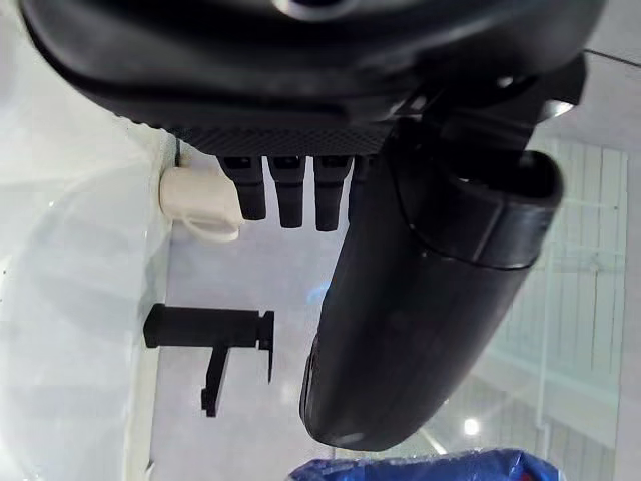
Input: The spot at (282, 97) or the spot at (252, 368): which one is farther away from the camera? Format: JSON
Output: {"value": "spot at (252, 368)"}
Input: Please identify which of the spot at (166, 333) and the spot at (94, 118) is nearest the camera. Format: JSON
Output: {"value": "spot at (94, 118)"}
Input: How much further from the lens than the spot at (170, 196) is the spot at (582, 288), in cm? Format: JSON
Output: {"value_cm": 22.3}
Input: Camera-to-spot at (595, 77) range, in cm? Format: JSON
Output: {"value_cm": 66.8}
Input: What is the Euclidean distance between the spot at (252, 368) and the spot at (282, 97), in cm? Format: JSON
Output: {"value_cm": 54.4}
